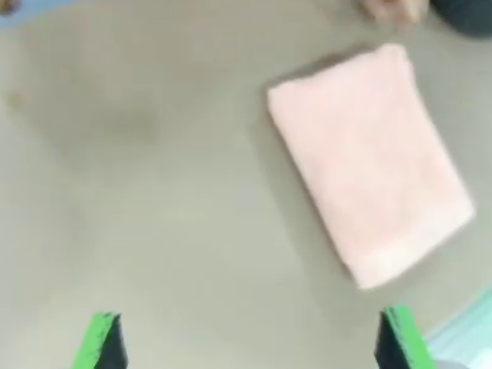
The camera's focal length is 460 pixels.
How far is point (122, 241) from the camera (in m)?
0.49
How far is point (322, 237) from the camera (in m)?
0.56
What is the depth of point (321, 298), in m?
0.55
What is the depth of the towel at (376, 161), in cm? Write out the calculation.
Real size ≈ 25.8 cm
Edges: (329, 66), (423, 257)
Apparent size = sqrt((423 - 329)^2 + (257 - 66)^2) = 213 px
Distance = focal length * real size / apparent size = 460 * 25.8 / 213 = 55.7 cm
